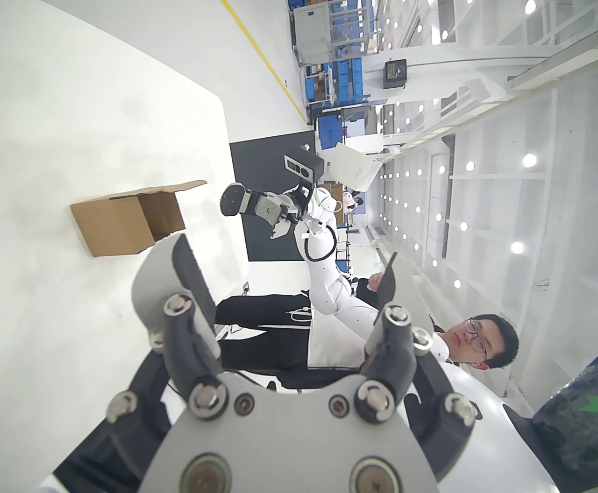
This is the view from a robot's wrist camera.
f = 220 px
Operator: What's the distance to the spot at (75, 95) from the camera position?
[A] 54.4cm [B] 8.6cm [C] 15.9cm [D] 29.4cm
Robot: [D]
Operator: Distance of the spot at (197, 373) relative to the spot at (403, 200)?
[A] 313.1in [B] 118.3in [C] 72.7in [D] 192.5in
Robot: [A]
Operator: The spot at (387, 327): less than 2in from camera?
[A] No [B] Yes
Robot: [A]
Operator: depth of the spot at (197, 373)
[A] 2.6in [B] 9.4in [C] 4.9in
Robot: [A]
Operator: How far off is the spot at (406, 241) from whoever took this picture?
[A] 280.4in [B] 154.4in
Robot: [A]
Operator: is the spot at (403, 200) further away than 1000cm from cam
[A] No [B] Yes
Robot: [A]
